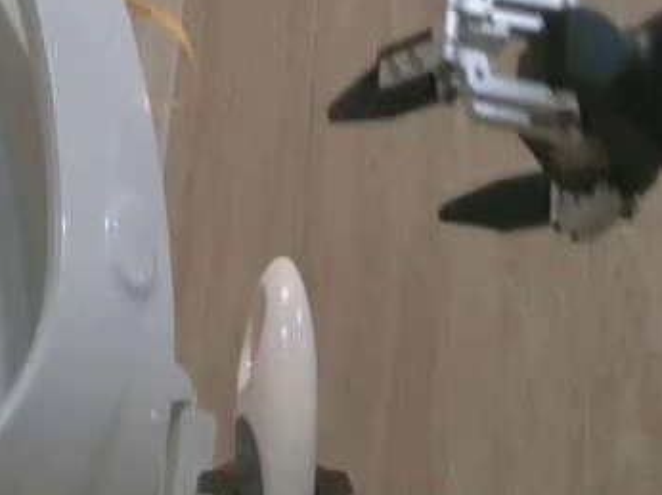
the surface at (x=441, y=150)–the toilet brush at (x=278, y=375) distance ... 52.4 centimetres.
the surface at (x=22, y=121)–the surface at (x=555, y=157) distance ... 32.3 centimetres.
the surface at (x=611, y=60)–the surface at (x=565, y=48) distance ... 1.7 centimetres.
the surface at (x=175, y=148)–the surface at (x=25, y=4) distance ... 55.7 centimetres.
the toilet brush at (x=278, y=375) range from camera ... 16.5 centimetres.
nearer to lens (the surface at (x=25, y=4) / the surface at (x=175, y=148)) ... The surface at (x=25, y=4).
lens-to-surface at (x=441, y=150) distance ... 66.5 centimetres.
